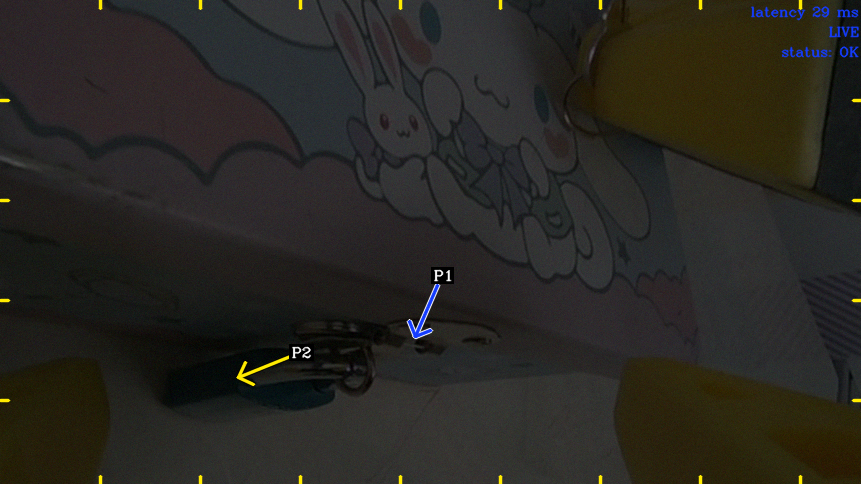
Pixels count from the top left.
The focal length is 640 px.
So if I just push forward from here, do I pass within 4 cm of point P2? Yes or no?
yes
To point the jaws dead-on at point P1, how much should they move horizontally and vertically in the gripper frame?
right 0.9 cm, up 0.1 cm
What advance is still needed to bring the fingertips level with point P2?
1.9 cm
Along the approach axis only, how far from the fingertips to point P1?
1.1 cm
